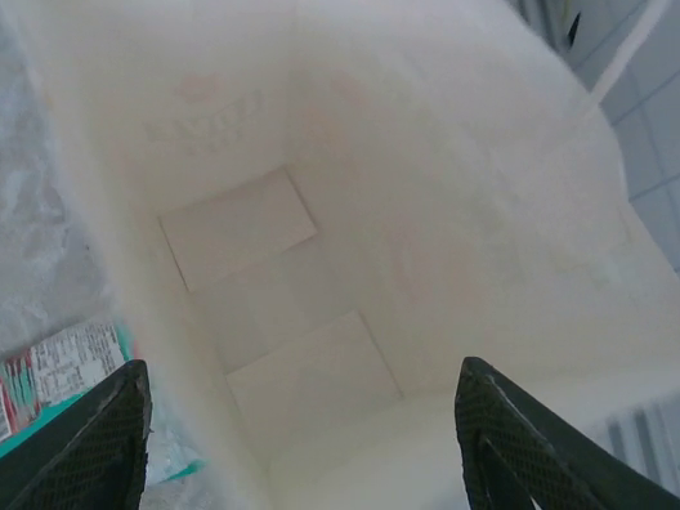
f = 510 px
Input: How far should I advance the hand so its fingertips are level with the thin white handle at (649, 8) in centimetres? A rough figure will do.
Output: 35 centimeters
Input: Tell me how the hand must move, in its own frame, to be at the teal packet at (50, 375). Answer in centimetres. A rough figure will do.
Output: left 17 centimeters, down 18 centimeters, forward 18 centimeters
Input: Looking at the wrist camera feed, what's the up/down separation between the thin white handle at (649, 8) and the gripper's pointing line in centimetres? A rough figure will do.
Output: up 4 centimeters
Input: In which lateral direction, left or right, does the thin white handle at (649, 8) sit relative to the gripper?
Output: right
